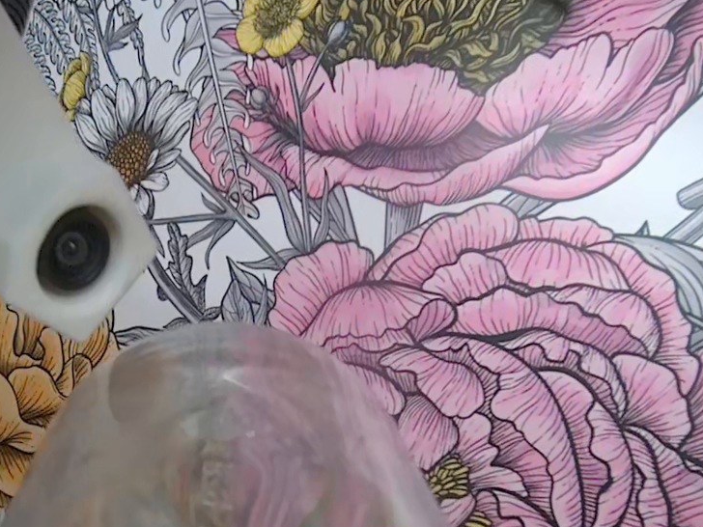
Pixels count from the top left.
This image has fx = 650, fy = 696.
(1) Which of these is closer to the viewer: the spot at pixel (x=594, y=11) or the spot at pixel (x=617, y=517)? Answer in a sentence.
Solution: The nearer one is the spot at pixel (x=617, y=517).
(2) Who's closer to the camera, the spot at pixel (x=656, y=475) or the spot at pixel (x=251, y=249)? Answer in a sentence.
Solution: The spot at pixel (x=656, y=475) is the nearer one.
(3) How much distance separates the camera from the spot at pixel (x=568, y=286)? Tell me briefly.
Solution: 40.9cm.
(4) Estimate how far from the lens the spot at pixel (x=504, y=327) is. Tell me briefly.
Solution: Roughly 41.4cm.
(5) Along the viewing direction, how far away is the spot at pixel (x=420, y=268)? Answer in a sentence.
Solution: It's 43.5cm away.
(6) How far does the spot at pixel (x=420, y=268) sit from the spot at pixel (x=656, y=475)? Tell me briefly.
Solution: Roughly 17.1cm.
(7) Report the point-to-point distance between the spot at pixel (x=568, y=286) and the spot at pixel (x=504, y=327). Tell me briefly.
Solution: ~4.0cm
